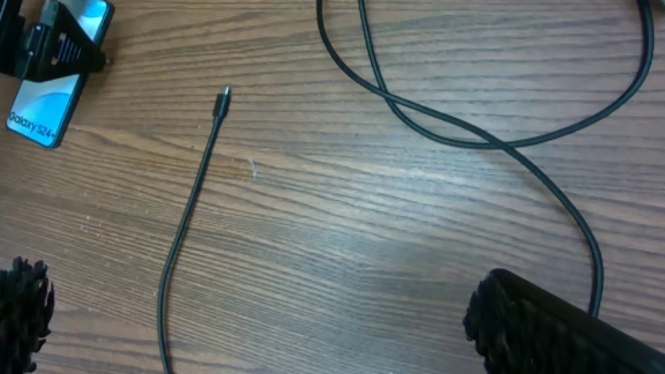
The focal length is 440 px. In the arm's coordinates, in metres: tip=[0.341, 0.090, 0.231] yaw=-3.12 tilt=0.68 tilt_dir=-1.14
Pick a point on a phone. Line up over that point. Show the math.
Phone: at (45, 103)
Spot straight below the gripper: (375, 236)
Gap right in the image ≈ -0.317 m
Gap up in the image ≈ 0.124 m
Image right, in the arm's axes = (cos(yaw), sin(yaw)) = (cos(-3.12), sin(-3.12)) = (-1.000, -0.022)
Image up, in the arm's axes = (-sin(yaw), cos(yaw)) = (0.022, -1.000)
Move = gap right × image right + gap up × image up = -0.317 × (-1.000, -0.022) + 0.124 × (0.022, -1.000) = (0.320, -0.117) m
New position = tip + move = (0.341, 0.090) + (0.320, -0.117) = (0.661, -0.027) m
Length of the move = √(0.320² + (-0.117)²) = 0.341 m
Lined up before moving (within 0.02 m)? 0.341 ≥ 0.02, so no
